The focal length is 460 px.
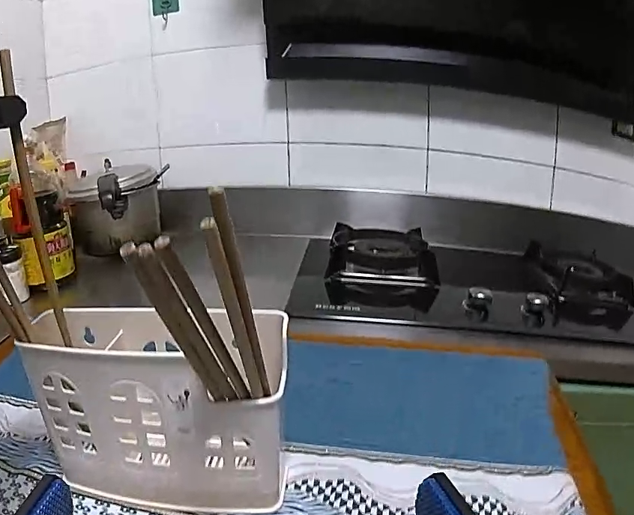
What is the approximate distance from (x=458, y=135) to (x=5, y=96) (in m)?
0.992

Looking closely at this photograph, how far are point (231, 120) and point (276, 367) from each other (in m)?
0.888

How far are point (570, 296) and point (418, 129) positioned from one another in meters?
0.502

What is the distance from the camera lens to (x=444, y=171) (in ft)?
3.527

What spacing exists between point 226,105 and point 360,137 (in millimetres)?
324

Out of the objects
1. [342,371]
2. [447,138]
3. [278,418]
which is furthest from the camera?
[447,138]

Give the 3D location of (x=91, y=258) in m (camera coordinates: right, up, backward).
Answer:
(-0.515, 0.013, -0.978)

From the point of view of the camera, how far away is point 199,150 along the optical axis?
111.1 cm

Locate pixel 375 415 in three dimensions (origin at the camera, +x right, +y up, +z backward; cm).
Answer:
(5.9, -14.9, -42.7)

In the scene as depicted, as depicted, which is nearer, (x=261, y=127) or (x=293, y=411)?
(x=293, y=411)

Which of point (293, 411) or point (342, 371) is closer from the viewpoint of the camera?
point (293, 411)

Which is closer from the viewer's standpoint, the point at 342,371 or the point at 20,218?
the point at 342,371

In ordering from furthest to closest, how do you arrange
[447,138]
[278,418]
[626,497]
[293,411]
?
[447,138] → [626,497] → [293,411] → [278,418]

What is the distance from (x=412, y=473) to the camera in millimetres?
355

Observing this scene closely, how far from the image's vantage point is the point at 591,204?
3.428ft

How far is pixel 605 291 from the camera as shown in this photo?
31.76 inches

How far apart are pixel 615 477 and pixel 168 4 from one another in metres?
1.398

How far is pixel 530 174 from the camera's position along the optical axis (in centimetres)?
104.7

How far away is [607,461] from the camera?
0.643 metres

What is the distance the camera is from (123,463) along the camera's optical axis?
29.6 cm

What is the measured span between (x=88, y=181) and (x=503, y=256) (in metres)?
0.986

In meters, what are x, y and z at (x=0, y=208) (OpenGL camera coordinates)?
(-0.662, 0.139, -0.821)

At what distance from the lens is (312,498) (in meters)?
0.327
